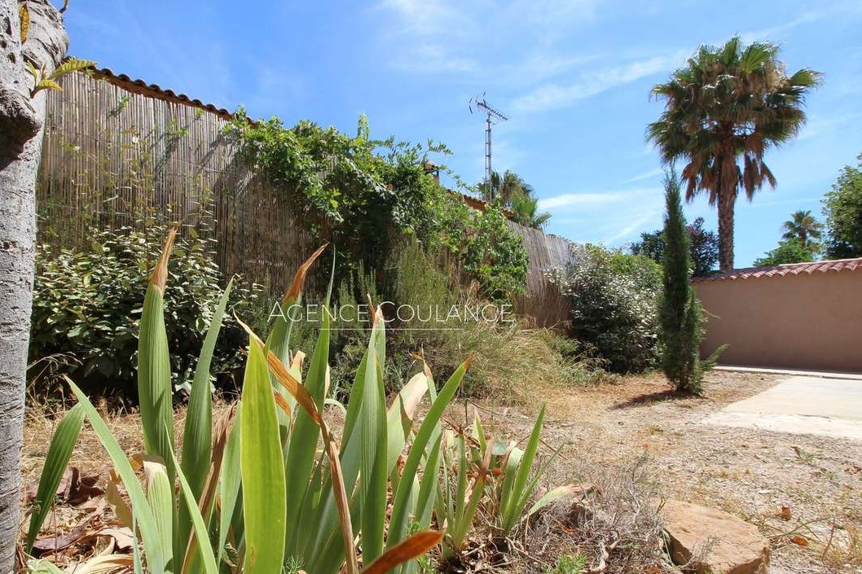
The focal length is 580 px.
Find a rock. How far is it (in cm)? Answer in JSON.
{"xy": [715, 545], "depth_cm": 137.1}
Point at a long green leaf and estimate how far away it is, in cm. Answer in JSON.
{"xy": [374, 461], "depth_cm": 100.2}
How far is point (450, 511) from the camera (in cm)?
134.5
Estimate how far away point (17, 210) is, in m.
0.937
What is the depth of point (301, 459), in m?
1.034
